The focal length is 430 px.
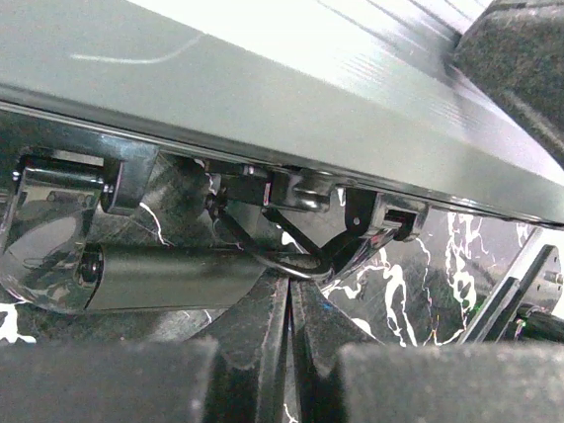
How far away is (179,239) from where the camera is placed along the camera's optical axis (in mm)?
166

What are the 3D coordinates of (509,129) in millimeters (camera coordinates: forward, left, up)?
(112, -61, 22)

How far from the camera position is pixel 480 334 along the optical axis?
1.103ft

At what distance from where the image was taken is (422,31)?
8.6cm

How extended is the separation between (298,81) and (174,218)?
4.20 inches

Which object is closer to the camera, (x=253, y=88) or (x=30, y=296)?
(x=253, y=88)

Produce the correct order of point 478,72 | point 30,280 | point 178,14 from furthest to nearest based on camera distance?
point 30,280, point 478,72, point 178,14

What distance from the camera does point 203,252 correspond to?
0.153m

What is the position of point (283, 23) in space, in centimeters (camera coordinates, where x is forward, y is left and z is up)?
(6.5, 0.0, 2.8)

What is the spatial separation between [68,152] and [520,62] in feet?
0.307

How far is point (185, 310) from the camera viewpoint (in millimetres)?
171

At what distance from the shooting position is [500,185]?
0.122 m

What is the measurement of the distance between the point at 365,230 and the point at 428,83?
0.082m

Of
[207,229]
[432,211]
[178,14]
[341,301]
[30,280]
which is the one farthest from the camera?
[432,211]

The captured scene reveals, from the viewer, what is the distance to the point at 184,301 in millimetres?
150

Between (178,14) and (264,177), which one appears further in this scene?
(264,177)

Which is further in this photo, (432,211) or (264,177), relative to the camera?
(432,211)

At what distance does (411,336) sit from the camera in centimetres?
27.6

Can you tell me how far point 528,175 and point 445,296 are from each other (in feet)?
0.625

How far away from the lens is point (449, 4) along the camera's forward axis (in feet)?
0.296

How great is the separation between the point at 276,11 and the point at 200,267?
10.2 cm

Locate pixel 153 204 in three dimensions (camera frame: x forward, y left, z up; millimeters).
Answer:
(157, 47, 3)

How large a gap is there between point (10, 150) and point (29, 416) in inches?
2.82
